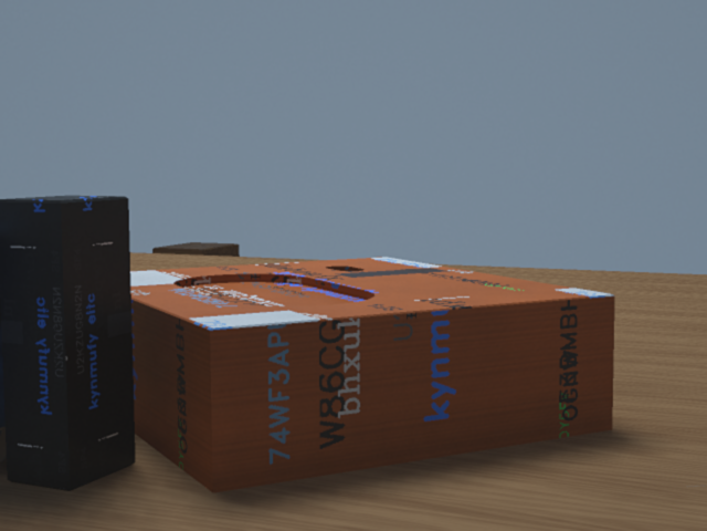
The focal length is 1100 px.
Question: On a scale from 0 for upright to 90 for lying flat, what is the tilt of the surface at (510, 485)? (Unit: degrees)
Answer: around 90 deg

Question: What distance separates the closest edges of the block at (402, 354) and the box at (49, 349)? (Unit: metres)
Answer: around 0.011m

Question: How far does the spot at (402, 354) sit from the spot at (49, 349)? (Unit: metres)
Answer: around 0.106m

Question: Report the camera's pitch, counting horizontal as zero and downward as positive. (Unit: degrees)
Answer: around 6 deg

